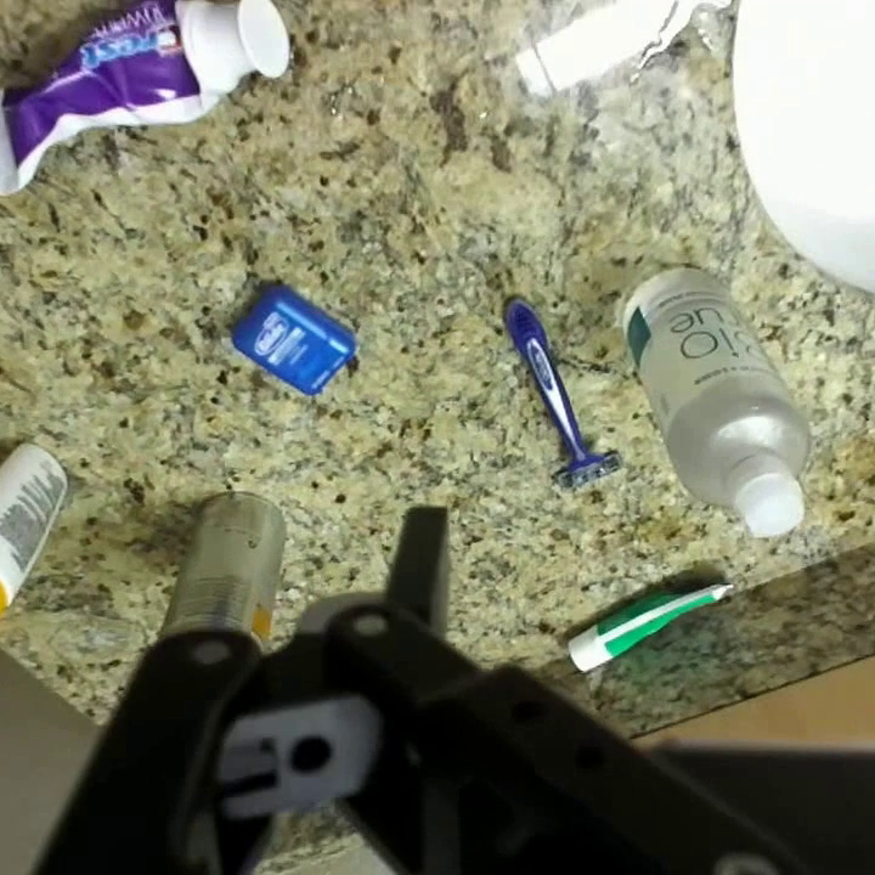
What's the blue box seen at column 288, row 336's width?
Around 2.0 inches, I'd say.
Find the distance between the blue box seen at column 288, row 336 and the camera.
That's 17.0 inches.
